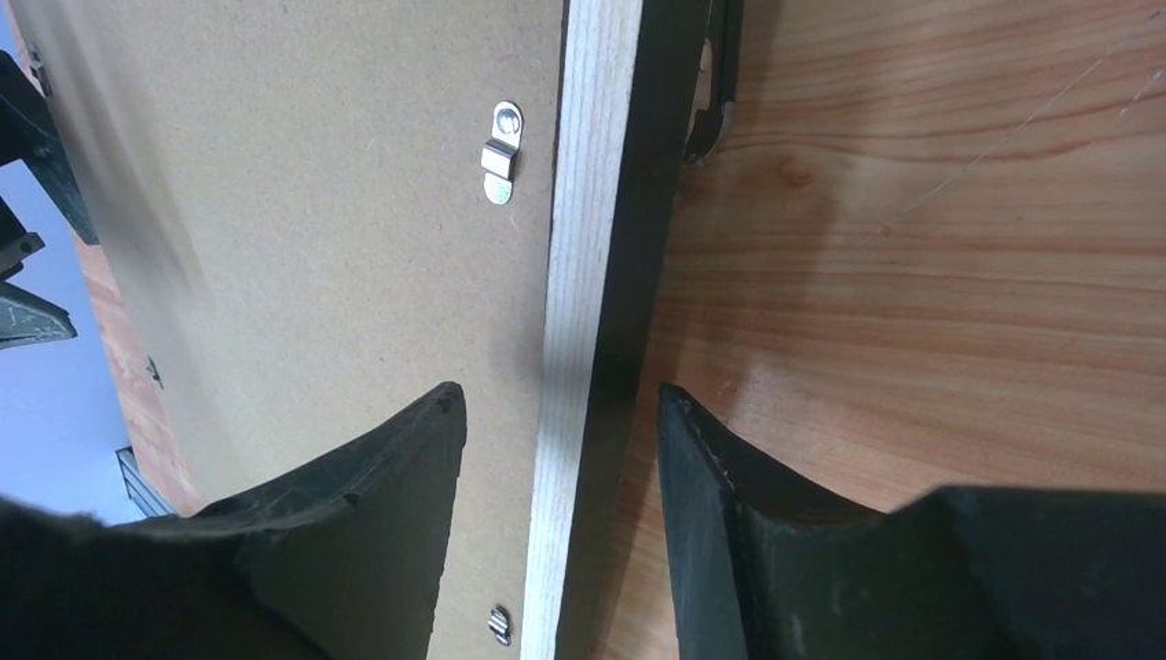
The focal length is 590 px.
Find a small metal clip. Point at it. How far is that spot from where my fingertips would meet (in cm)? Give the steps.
Where the fingertips would meet: pixel (553, 398), depth ≈ 14.9 cm
Small metal clip: pixel (499, 151), depth ≈ 13.5 cm
Forward = object depth − fingertip depth = 13.5 − 14.9 = -1.4 cm
Right of the fingertips ≈ -1.2 cm
Down from the fingertips ≈ -5.8 cm
Distance = √(forward² + right² + down²) = √((-1.4)² + (-1.2)² + (-5.8)²) = 6.1 cm
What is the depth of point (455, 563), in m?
0.233
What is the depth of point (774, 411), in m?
0.161
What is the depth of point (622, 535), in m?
0.210
